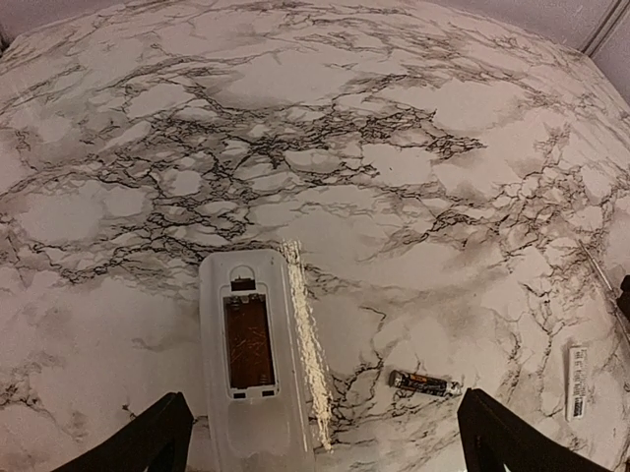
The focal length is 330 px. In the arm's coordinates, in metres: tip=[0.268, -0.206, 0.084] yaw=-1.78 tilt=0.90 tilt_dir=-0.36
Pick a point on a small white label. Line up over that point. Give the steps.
Small white label: pixel (576, 395)
Going straight down, the gripper lands at: (303, 409)
Error right in the image ≈ 0.204 m
Error up in the image ≈ -0.018 m, after correcting for the viewing angle (in raw pixels, the point is above the landing spot)
Image right, in the arm's axes = (cos(yaw), sin(yaw)) = (cos(-1.78), sin(-1.78)) = (-0.208, -0.978)
Image up, in the arm's axes = (-sin(yaw), cos(yaw)) = (0.978, -0.208)
Move = error right × image right + error up × image up = 0.204 × (-0.208, -0.978) + (-0.018) × (0.978, -0.208) = (-0.060, -0.196) m
Target = tip + move = (0.268, -0.206) + (-0.060, -0.196) = (0.208, -0.402) m
Distance to move = √((-0.060)² + (-0.196)²) = 0.205 m
Lined up already (within 0.02 m)? 0.205 ≥ 0.02, so no
